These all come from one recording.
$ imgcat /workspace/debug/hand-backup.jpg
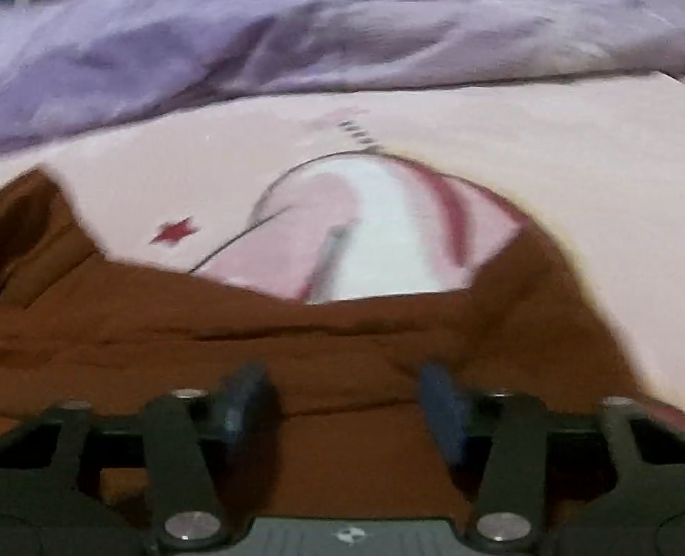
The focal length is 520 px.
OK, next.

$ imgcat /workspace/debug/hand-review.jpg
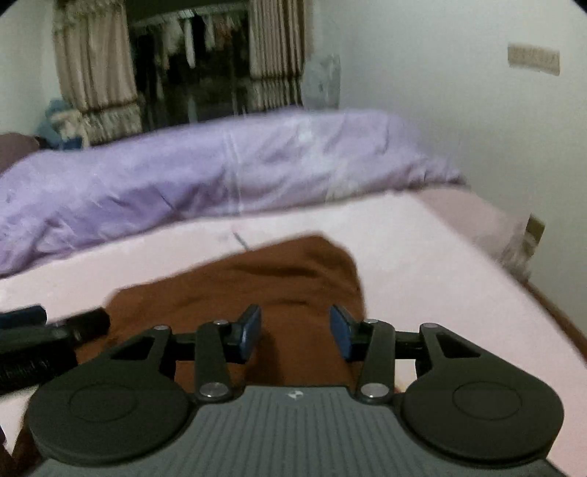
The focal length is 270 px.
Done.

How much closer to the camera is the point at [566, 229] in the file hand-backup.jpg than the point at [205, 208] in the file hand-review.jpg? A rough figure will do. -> 23 centimeters
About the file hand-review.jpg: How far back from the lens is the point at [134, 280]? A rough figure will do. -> around 34 centimeters
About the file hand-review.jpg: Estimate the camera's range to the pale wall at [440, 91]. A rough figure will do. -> around 103 centimeters
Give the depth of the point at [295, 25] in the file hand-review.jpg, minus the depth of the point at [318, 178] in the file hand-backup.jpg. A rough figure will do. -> 156 centimeters
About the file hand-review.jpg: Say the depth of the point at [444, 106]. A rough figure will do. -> around 104 centimeters
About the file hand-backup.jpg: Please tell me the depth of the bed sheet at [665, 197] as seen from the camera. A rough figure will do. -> around 25 centimeters
